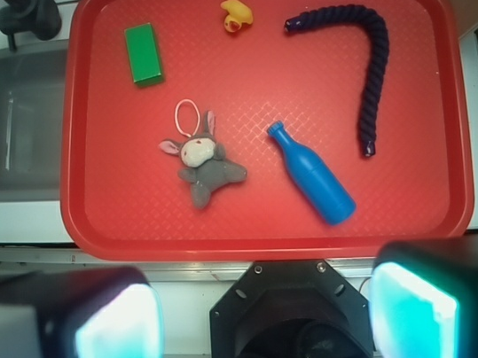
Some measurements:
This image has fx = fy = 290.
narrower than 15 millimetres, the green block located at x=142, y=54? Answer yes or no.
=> no
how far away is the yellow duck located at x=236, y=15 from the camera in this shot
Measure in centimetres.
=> 29.8 centimetres
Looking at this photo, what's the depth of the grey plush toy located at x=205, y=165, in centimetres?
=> 28.5 centimetres
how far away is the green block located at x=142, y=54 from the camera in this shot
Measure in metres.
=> 0.297 metres
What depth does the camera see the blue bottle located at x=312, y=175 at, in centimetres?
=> 28.0 centimetres
